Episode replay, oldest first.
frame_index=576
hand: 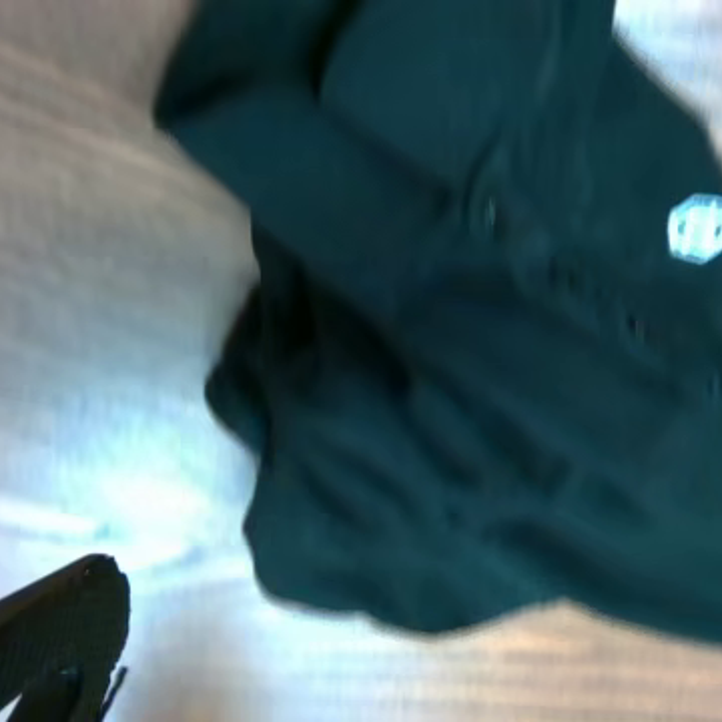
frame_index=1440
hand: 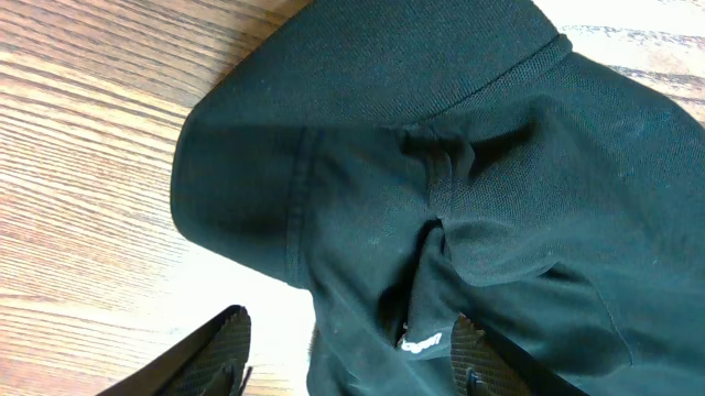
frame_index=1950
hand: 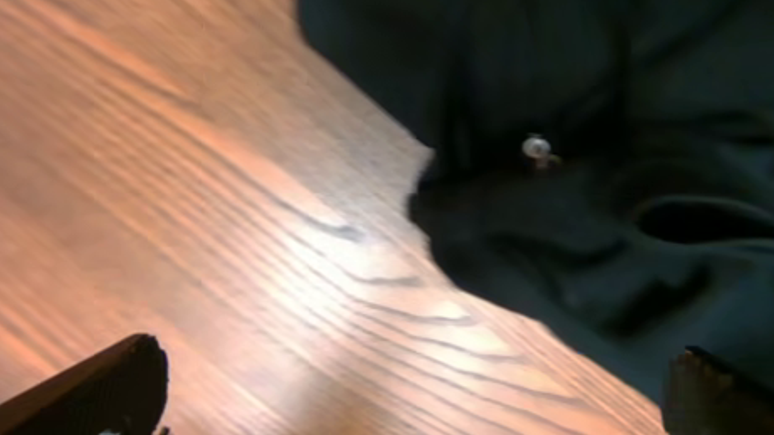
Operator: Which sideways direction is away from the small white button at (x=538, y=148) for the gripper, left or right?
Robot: left
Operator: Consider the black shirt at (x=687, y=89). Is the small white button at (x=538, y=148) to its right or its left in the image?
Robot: left
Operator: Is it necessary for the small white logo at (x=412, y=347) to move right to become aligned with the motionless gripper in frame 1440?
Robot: no
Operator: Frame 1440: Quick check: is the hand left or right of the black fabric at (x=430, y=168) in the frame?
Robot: left
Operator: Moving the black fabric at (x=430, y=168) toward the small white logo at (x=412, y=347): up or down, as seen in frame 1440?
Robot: down
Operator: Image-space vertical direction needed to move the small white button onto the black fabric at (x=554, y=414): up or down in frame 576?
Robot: down
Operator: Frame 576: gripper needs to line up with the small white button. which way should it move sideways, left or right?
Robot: right
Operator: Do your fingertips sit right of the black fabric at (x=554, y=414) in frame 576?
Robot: no
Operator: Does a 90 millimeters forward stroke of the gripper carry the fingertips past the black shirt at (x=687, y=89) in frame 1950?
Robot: no
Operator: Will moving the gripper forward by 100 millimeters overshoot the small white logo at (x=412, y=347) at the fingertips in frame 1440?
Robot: yes
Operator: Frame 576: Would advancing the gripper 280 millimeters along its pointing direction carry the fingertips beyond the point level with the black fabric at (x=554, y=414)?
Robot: yes
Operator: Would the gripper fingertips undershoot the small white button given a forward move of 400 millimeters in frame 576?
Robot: no
